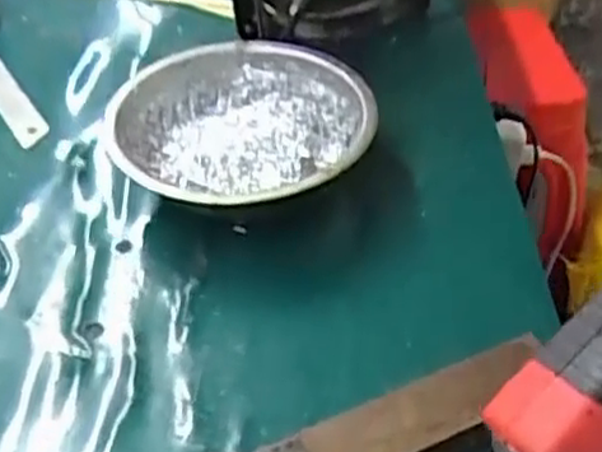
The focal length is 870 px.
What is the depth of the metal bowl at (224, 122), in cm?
43.9
